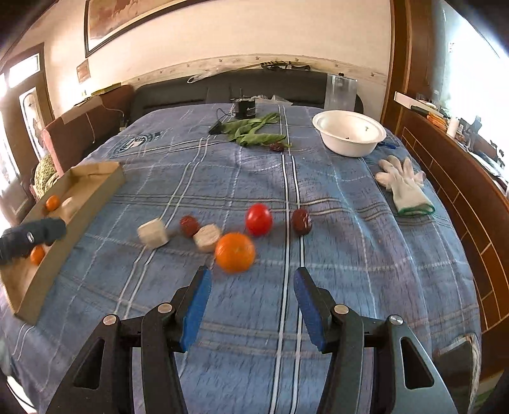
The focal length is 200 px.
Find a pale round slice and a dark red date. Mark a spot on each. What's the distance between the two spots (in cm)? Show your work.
Pale round slice: at (207, 237), depth ≈ 18.5 cm
Dark red date: at (301, 221), depth ≈ 19.8 cm
Difference in the image plane ≈ 9.5 cm
Depth difference = 19.8 - 18.5 = 1.3 cm
Total distance = √(difference in the image plane² + depth difference²) = √(9.5² + 1.3²) = 9.6 cm
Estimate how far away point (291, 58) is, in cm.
104.2
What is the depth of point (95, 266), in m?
0.17
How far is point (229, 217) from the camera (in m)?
0.23
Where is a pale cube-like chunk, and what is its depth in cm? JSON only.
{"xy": [153, 236], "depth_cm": 17.8}
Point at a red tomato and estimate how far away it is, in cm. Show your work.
Pixel: (259, 219)
Opposite edges: (259, 203), (259, 236)
Size in pixels = 236 - 203 = 33 px
Actual size ≈ 3.4 cm
Distance = focal length × actual size / size in pixels = 200 × 3.4 / 33 = 20.6 cm
